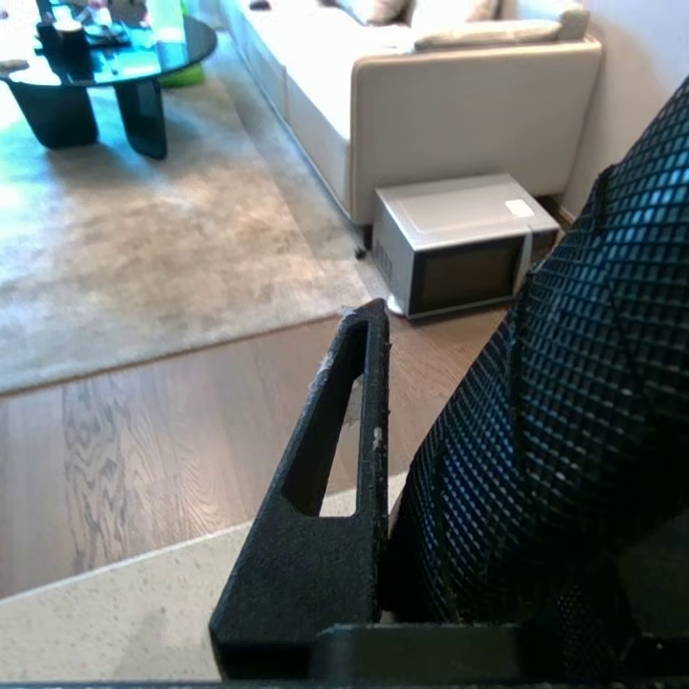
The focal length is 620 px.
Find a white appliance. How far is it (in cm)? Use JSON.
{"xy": [464, 231], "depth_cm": 178.5}
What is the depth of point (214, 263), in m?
2.13
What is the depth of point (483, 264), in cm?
183.1
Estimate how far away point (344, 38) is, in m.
2.54
